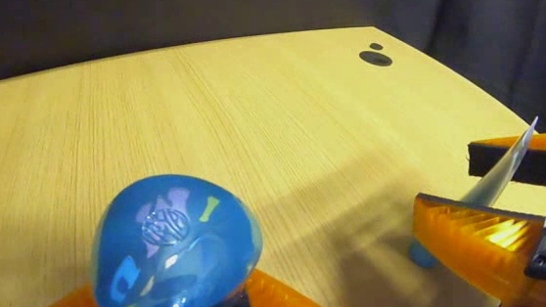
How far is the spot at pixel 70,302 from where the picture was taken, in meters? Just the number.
0.089
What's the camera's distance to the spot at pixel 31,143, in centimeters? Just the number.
25.4
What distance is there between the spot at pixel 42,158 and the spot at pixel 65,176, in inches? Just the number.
1.5
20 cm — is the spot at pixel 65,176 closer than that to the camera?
Nope.
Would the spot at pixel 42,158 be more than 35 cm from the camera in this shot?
Nope.
